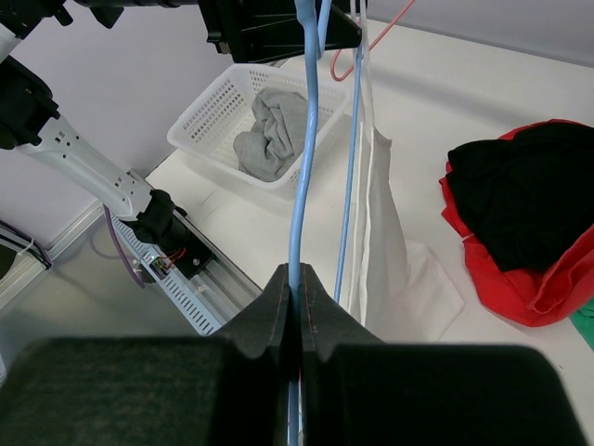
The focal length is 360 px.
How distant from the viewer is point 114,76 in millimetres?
773

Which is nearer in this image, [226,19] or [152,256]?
[226,19]

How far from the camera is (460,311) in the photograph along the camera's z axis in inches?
20.68

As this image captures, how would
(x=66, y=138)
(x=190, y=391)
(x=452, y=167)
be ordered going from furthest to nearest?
(x=452, y=167) > (x=66, y=138) > (x=190, y=391)

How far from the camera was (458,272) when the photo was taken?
55.3 centimetres

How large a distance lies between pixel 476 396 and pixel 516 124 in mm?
757

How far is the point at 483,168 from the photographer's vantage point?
0.581 metres

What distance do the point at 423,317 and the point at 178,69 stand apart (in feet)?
2.516

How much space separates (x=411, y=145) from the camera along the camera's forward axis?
701mm

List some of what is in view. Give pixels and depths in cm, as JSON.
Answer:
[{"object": "grey garment", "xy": [274, 130], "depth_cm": 73.1}]

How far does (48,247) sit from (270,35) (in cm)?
87.0

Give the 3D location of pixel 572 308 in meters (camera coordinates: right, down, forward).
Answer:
(0.307, 0.090, 0.401)

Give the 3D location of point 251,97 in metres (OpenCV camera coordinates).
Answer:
(-0.114, -0.318, 0.880)

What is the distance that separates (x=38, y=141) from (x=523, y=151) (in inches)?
27.20

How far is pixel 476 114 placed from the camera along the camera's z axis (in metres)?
0.690

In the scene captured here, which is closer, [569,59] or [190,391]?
[190,391]

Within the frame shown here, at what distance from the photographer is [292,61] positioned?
0.957m

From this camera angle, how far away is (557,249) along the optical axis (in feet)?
1.451
